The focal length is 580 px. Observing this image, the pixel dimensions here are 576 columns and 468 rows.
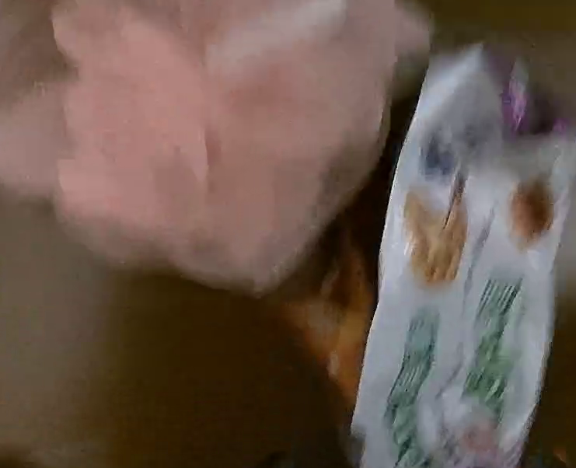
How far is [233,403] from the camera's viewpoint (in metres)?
0.202

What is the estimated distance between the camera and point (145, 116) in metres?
0.121

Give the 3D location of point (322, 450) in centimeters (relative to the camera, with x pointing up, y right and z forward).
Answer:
(-8.1, 1.1, 20.8)

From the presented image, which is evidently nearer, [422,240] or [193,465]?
[422,240]

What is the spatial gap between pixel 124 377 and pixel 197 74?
117 mm

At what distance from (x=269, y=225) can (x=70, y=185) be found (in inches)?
1.86

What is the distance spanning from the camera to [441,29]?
21.7 centimetres

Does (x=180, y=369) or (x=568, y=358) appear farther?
(x=568, y=358)

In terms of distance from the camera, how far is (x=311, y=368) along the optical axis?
20.7 centimetres

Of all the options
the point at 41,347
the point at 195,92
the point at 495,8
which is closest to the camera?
the point at 195,92

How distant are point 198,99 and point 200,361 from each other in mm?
108

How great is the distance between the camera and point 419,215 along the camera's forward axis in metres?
0.126

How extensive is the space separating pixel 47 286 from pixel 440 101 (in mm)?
141

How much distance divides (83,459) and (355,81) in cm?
15.7

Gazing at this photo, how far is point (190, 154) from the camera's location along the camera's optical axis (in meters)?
0.121

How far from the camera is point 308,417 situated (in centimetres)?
20.7

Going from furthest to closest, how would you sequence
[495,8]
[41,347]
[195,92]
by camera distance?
[495,8] > [41,347] > [195,92]

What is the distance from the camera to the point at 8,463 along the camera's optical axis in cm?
18.4

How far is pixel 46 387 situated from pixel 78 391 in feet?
0.040

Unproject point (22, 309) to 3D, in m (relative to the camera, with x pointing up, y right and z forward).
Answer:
(-0.023, -0.094, 0.187)

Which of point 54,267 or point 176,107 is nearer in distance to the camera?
point 176,107

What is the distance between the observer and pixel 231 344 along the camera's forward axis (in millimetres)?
202

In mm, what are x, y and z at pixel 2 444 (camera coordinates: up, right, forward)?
(-70, -108, 184)
